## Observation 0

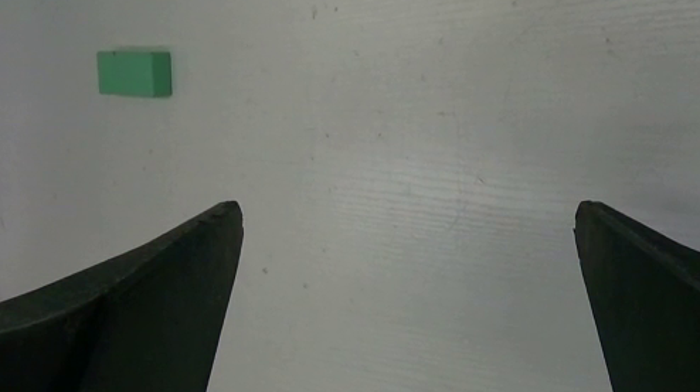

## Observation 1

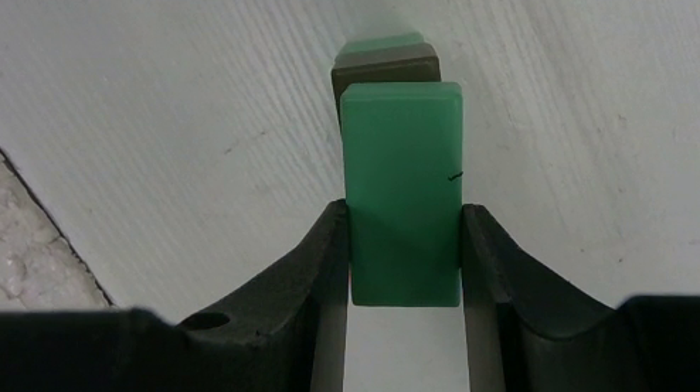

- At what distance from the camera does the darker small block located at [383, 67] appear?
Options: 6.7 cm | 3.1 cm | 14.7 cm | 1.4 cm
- 14.7 cm
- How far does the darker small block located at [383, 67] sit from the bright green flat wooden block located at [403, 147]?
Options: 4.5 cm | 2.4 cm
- 2.4 cm
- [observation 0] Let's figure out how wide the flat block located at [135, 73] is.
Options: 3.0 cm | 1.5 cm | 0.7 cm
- 3.0 cm
